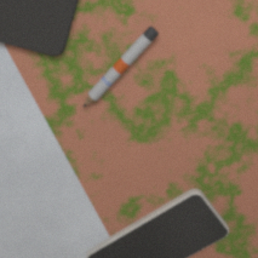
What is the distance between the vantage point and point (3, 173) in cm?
44.5

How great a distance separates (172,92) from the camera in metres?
0.41

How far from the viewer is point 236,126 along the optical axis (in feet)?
1.43

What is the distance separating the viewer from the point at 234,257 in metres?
0.52

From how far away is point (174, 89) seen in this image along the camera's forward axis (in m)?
0.41

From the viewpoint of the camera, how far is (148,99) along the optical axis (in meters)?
0.42

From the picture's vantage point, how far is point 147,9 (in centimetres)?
37.5

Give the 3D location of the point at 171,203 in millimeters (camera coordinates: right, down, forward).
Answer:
(42, 74, 467)

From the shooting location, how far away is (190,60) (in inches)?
15.75

